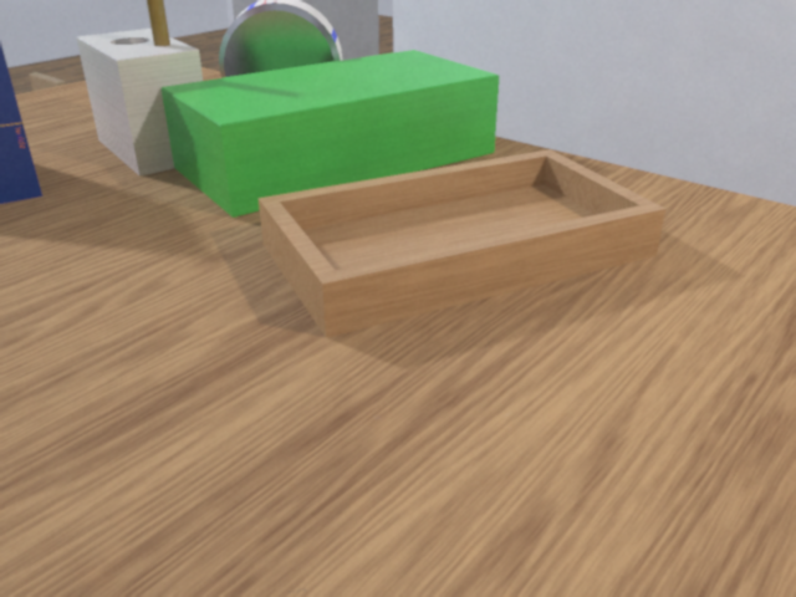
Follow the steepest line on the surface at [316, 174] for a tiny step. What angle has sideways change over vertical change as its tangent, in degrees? 0°
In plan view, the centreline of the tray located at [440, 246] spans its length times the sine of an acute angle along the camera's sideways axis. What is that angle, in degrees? 66°
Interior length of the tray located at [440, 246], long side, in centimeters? 15.2 cm
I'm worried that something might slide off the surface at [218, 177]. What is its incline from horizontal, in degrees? 90°
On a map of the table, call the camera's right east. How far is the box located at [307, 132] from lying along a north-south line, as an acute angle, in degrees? 56°
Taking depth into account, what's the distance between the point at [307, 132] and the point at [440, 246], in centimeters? 10.9 cm
